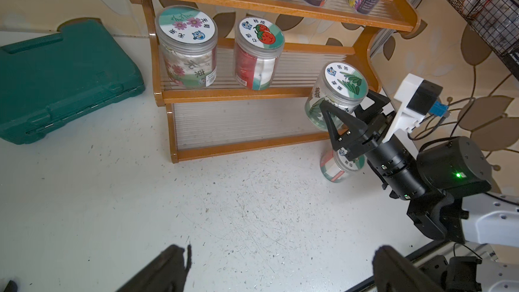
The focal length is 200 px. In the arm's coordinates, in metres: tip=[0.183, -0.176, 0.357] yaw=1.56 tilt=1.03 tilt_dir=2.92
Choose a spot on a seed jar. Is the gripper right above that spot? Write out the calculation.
Seed jar: pixel (340, 87)
Spot straight below the gripper: (222, 263)
Error right in the picture ≈ 0.129 m
Error up in the picture ≈ 0.227 m
Picture right, in the arm's axes = (cos(yaw), sin(yaw)) = (cos(1.56), sin(1.56)) = (0.011, 1.000)
Picture up, in the arm's axes = (-sin(yaw), cos(yaw)) = (-1.000, 0.011)
Move = error right × picture right + error up × picture up = 0.129 × (0.011, 1.000) + 0.227 × (-1.000, 0.011) = (-0.226, 0.131) m
New position = tip + move = (0.183, -0.176) + (-0.226, 0.131) = (-0.043, -0.045) m
Length of the move = √((-0.226)² + 0.131²) = 0.261 m
Lined up (within 0.02 m)? 0.261 ≥ 0.02, so no
